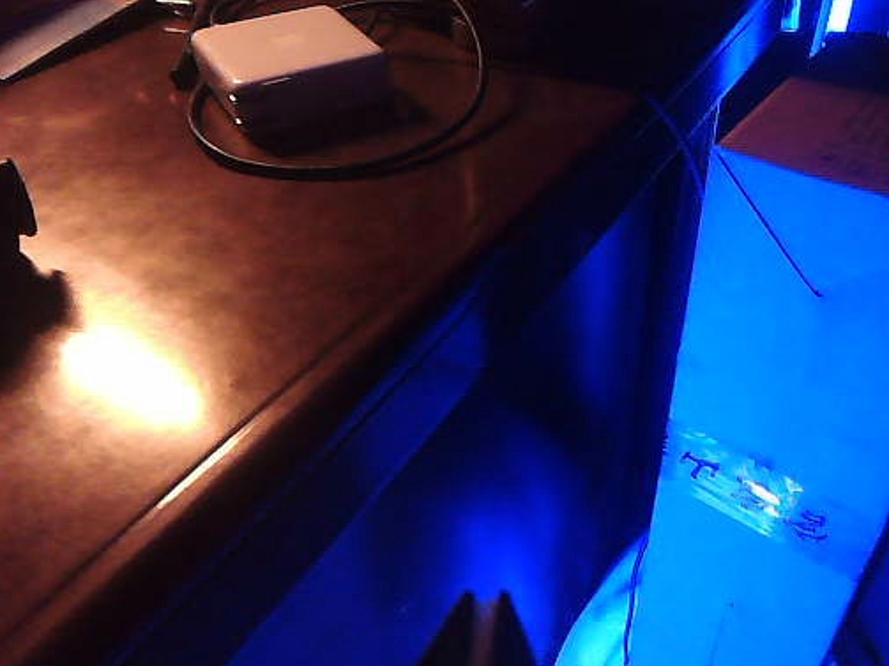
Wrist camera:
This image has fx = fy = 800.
Q: Is the flat pale rectangular box seen at (288, 60) to the gripper's left or to its right?
A: left
Q: how far do I still have to push forward to be even with the flat pale rectangular box seen at (288, 60)
Give it in centimeters. Leave out the unit.
A: 33.4
